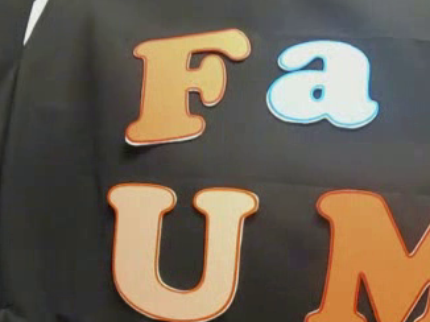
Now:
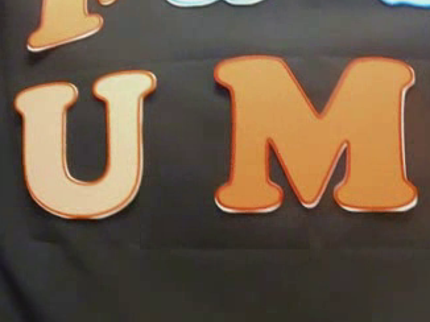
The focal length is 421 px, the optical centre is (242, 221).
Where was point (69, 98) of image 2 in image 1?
[167, 204]
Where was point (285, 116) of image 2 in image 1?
[378, 253]
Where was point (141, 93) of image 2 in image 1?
[243, 213]
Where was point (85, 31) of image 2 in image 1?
[187, 132]
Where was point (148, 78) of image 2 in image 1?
[251, 199]
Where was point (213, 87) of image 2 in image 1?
[313, 217]
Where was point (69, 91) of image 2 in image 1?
[168, 197]
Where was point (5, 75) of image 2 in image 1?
[96, 157]
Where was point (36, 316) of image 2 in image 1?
out of view
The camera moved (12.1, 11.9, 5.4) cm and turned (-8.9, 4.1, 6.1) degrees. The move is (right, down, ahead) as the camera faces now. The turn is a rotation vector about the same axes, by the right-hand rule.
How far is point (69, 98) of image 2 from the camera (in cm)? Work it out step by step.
Same point in image 1: (167, 204)
Lens distortion: too large to triangulate
Depth: about 74.4 cm
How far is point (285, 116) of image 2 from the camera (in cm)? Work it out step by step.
Same point in image 1: (378, 253)
Lens distortion: too large to triangulate
Depth: about 70.4 cm
